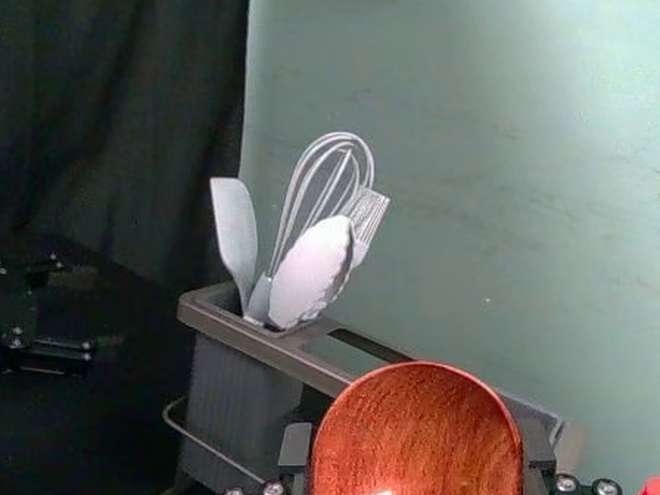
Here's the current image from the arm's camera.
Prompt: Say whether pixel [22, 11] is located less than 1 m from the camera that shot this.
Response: yes

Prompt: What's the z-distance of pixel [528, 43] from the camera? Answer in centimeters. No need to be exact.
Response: 74 cm

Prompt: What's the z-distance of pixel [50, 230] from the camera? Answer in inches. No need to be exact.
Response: 36 in

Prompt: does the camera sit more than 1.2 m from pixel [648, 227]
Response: no

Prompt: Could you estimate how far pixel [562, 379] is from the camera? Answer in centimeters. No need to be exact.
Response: 79 cm

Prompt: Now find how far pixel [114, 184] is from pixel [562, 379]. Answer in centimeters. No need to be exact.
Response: 74 cm

